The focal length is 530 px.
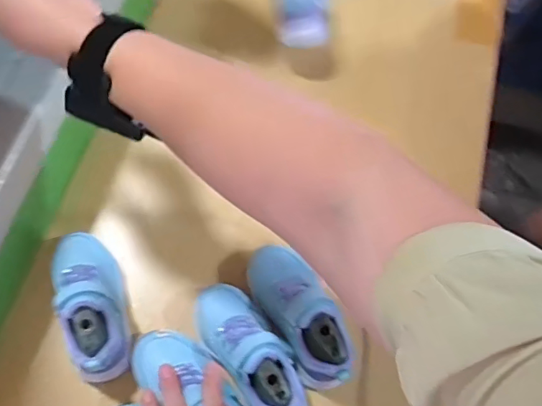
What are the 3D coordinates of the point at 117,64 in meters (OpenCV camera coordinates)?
(-0.106, -0.095, 0.359)

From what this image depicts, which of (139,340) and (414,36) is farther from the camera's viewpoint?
(414,36)

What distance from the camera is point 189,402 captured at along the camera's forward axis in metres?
0.460

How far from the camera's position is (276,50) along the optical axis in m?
0.706

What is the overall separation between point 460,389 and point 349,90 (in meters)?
0.527

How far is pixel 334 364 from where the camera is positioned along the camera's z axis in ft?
1.629

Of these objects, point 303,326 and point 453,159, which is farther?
point 453,159

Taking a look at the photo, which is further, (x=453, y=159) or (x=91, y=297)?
(x=453, y=159)

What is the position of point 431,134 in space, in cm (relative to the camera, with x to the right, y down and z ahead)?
(22.2, -9.5, 74.7)

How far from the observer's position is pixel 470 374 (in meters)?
0.241

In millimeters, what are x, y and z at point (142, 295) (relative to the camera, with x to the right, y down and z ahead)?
(-141, 101, 575)

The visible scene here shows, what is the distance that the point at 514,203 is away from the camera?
1.531 metres

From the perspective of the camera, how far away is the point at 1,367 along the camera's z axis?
21.01 inches

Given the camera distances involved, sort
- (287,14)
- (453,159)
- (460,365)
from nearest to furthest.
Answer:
(460,365)
(287,14)
(453,159)

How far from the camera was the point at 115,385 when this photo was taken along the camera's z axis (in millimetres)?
541

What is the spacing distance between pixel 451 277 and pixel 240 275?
359 mm

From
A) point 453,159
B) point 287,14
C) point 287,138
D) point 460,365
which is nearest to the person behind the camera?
point 460,365

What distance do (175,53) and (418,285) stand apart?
0.217 m

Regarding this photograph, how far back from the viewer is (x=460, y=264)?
0.829ft

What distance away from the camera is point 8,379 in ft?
1.751

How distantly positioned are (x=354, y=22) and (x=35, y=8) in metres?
0.504

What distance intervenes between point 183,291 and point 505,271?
1.285ft

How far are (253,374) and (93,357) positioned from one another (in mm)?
149
